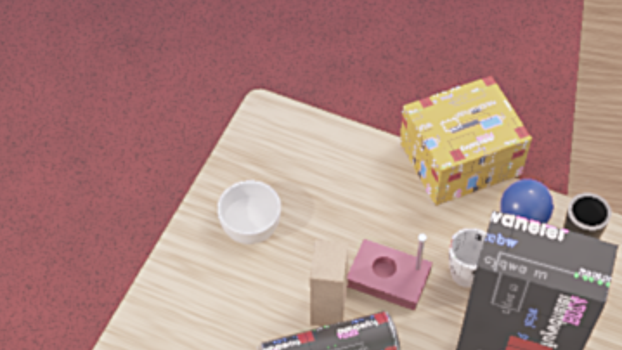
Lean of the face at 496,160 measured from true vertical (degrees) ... 1°
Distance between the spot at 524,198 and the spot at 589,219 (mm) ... 87 millimetres
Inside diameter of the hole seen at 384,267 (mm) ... 26 millimetres
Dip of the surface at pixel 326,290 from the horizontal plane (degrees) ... 90°
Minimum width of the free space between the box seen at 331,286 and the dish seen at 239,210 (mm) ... 76 millimetres
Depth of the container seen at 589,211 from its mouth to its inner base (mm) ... 49 millimetres
